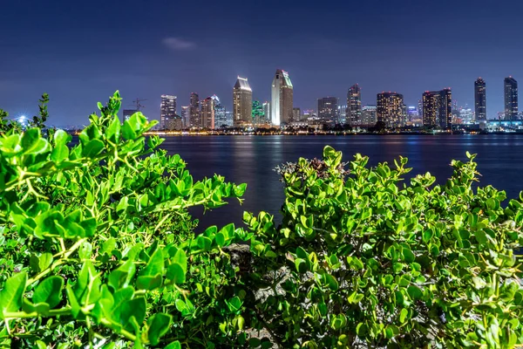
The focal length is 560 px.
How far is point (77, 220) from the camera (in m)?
0.813
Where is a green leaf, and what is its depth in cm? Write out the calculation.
Location: (49, 291)
Edge pixels: (37, 303), (62, 277)
Size in the image = sqrt((62 - 37)^2 + (303 - 277)^2) = 36 px
Actual size: about 4.5 cm
Distance = focal length * actual size / size in the image = 560 * 4.5 / 36 = 70.0 cm
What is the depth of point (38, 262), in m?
0.861
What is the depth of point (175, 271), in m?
0.765
